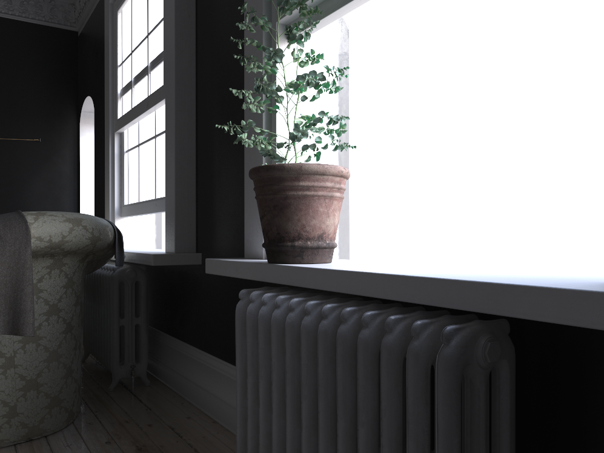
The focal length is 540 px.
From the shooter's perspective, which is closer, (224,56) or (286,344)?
(286,344)

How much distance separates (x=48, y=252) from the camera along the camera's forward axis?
256 cm

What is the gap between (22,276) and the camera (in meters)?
2.39

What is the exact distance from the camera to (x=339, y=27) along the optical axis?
2543 mm

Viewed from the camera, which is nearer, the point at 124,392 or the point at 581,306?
the point at 581,306

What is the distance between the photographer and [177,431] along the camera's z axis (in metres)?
2.76

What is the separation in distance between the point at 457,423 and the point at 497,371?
175mm

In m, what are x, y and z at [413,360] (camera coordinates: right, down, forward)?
(0.24, 0.29, 1.17)

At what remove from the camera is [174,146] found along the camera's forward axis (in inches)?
127

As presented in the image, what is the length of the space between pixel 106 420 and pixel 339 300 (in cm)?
197

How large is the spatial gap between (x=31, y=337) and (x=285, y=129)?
1617mm

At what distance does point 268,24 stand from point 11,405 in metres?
2.12

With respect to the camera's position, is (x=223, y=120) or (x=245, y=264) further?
(x=223, y=120)

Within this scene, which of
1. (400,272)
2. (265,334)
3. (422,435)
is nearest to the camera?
(422,435)

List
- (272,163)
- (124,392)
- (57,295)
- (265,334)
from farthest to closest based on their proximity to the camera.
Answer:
1. (124,392)
2. (57,295)
3. (272,163)
4. (265,334)

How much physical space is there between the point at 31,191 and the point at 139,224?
2.29 meters

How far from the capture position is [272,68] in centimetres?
197

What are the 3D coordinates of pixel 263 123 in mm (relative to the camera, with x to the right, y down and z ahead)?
(-162, -437, 2287)

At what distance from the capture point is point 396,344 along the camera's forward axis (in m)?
1.24

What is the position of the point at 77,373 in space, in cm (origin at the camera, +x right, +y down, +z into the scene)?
(-124, 82, 296)

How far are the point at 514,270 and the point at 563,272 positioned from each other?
0.45 feet

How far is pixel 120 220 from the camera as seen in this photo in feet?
15.1

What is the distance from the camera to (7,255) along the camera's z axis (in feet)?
7.79
